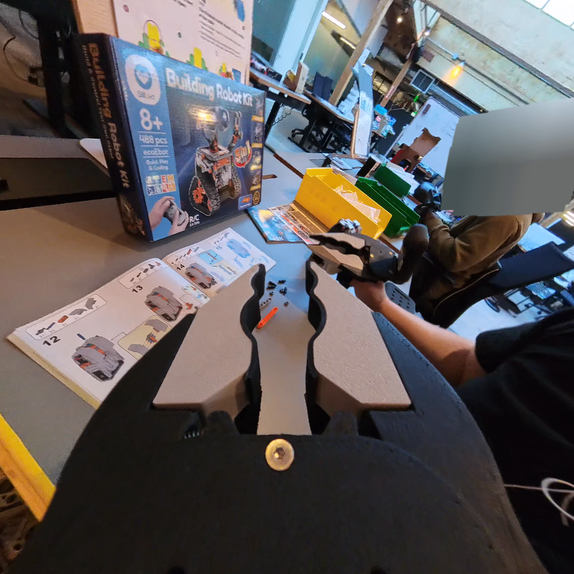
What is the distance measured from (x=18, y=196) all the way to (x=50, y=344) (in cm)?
24.4

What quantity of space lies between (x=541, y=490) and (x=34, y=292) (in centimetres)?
55.7

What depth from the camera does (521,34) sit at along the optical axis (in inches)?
166.94

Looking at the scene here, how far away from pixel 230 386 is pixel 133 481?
0.027 metres

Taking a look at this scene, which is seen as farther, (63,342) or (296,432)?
(296,432)

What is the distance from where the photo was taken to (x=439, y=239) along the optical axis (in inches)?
45.66

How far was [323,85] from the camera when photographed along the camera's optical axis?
15.359ft

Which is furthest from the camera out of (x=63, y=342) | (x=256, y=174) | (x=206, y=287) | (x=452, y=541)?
(x=256, y=174)

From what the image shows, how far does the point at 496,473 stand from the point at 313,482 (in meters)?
0.040

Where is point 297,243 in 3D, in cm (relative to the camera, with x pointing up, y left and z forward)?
(11.1, -2.7, 61.1)

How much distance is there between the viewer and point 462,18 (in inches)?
175.36

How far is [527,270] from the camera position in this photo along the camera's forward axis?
114.8cm

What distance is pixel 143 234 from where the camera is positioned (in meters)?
0.352

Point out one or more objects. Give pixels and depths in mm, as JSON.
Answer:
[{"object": "grey table", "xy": [56, 242], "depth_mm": 313}]

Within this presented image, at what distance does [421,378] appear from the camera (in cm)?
6.9

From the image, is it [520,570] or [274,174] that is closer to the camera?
[520,570]

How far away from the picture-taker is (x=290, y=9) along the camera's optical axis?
479.3 centimetres

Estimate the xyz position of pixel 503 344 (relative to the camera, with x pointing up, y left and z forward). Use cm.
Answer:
(-9.3, -34.7, 38.7)
